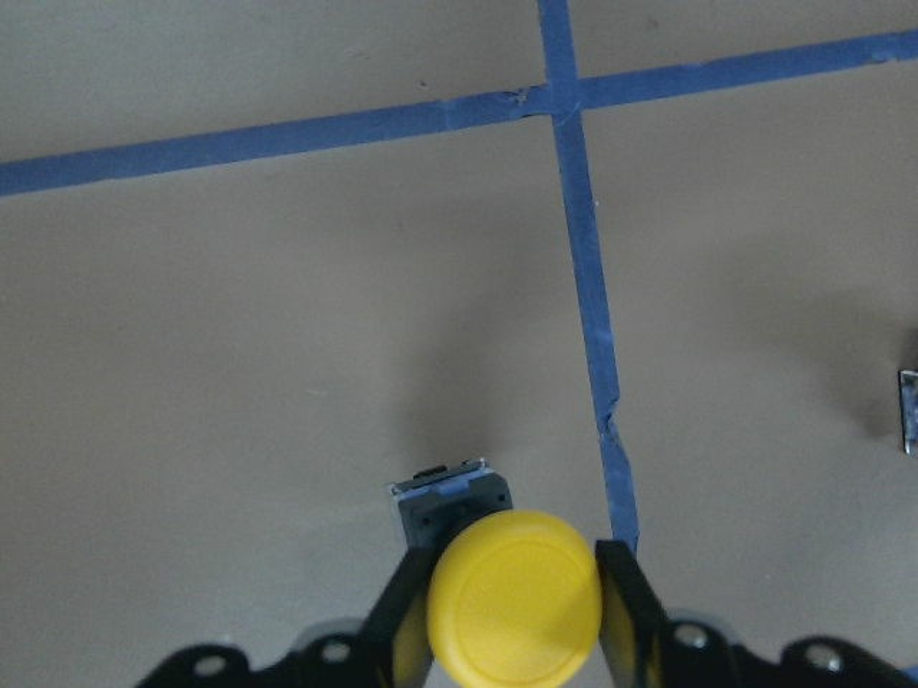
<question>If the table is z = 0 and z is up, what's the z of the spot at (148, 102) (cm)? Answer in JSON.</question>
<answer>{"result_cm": 0.0}</answer>
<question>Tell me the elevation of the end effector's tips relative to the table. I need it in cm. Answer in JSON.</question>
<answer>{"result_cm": 7.2}</answer>
